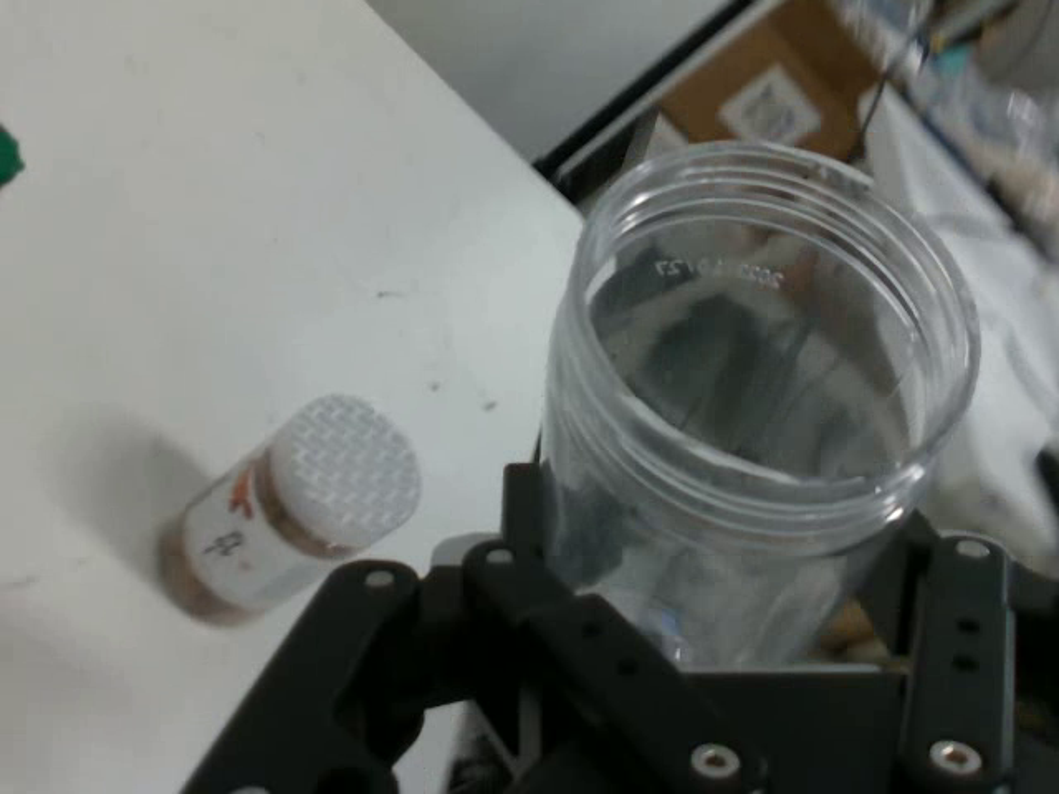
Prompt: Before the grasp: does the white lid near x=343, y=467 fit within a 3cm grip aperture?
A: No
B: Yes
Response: A

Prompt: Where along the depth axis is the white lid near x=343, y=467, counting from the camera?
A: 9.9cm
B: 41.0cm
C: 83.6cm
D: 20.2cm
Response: B

